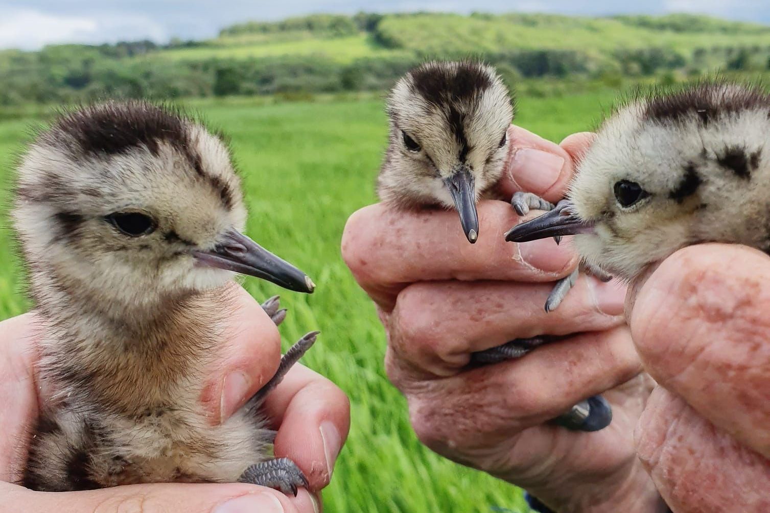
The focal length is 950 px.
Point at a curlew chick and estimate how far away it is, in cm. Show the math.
Position in the image: (139, 301)
Edge pixels: (118, 104), (161, 480)
Size in pixels = √((161 - 118)² + (480 - 104)²) = 378 px
Real size ≈ 7.5 cm
Depth = focal length × real size / size in pixels = 950 × 7.5 / 378 = 18.8 cm
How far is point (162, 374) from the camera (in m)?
0.19
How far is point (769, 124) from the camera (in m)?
0.17
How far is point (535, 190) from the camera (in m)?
0.21
